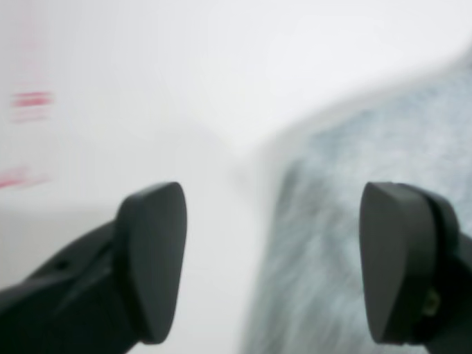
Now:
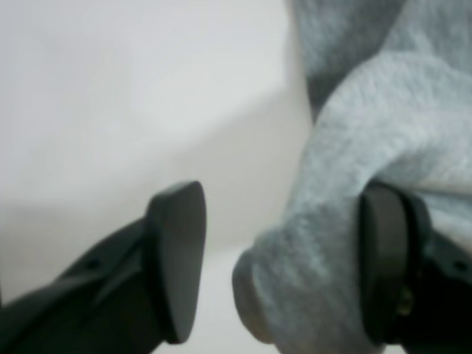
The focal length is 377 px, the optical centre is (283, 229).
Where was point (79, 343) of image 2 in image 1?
on the gripper
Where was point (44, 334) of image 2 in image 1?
on the gripper
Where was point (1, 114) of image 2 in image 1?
out of view
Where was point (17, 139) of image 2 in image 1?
out of view
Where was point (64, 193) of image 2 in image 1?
out of view
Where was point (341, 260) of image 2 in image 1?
moved
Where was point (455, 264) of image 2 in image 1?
on the gripper
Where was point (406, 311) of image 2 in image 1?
on the gripper
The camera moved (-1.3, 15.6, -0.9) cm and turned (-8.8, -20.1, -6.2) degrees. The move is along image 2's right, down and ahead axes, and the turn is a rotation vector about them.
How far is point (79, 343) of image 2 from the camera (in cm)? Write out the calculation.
Match in image 1: it moves with the camera, so can't triangulate
Depth ≈ 7.0 cm
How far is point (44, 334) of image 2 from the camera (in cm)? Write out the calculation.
Match in image 1: it moves with the camera, so can't triangulate
Depth ≈ 6.2 cm
